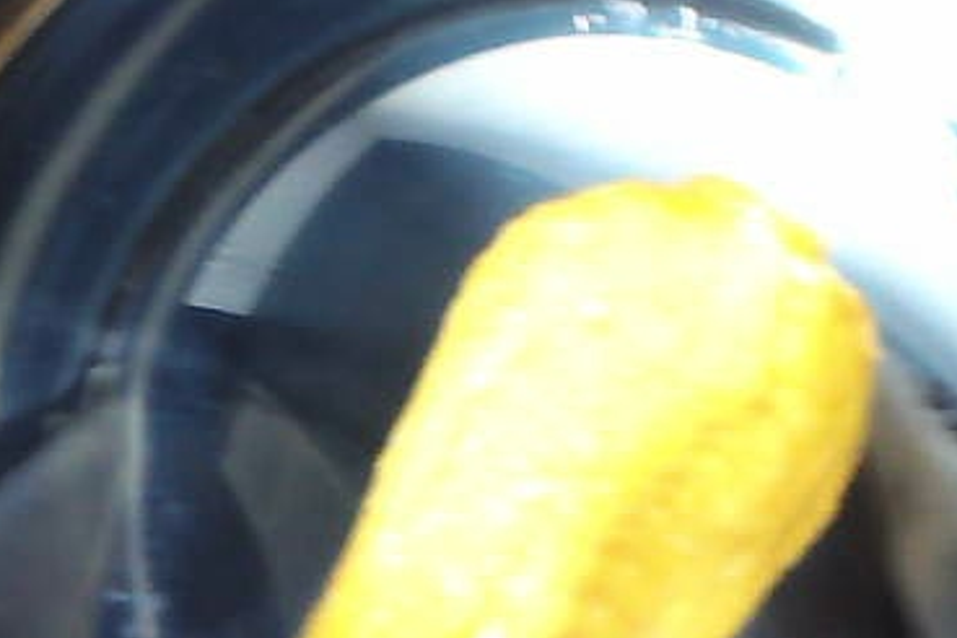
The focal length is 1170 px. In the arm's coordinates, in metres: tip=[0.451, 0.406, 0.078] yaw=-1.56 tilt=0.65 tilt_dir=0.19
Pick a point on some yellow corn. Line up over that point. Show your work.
Yellow corn: at (615, 418)
Going straight down, the gripper lands at: (504, 403)
Error right in the picture ~ 0.014 m
Error up in the picture ~ -0.003 m
Picture right, in the arm's axes = (cos(yaw), sin(yaw)) = (cos(-1.56), sin(-1.56)) = (0.011, -1.000)
Picture up, in the arm's axes = (-sin(yaw), cos(yaw)) = (1.000, 0.011)
Move = error right * picture right + error up * picture up = 0.014 * (0.011, -1.000) + (-0.003) * (1.000, 0.011) = (-0.003, -0.014) m
New position = tip + move = (0.451, 0.406) + (-0.003, -0.014) = (0.448, 0.392) m
Length of the move = sqrt((-0.003)**2 + (-0.014)**2) = 0.014 m
Lined up already (within 0.02 m)? 0.014 < 0.02, so yes
